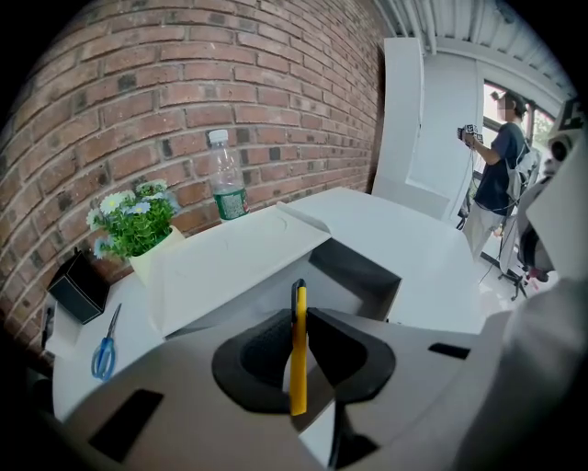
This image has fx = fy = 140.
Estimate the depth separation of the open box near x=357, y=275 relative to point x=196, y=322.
about 7.5 centimeters
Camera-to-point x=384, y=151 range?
about 84.0 centimeters
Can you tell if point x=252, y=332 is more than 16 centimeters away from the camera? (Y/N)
N
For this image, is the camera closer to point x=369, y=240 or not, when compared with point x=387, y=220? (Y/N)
Y
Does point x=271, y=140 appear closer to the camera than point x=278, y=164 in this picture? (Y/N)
Y
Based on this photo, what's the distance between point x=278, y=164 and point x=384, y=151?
about 92.4 centimeters
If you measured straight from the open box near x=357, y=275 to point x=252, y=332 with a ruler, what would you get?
about 16.9 centimeters
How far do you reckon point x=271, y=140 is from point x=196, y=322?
about 46.5 centimeters
